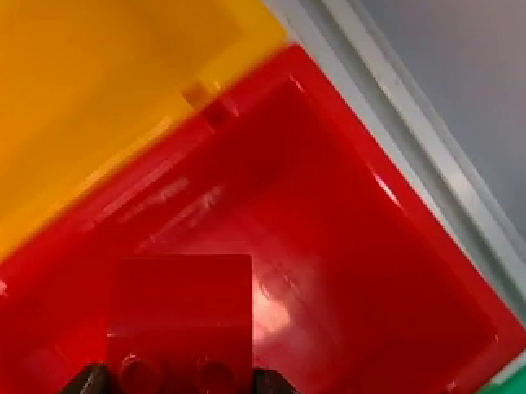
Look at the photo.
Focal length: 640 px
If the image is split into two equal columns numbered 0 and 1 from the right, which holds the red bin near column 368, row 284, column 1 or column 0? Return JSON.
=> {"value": "column 0"}
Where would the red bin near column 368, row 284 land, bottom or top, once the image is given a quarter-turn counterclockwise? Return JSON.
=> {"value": "top"}
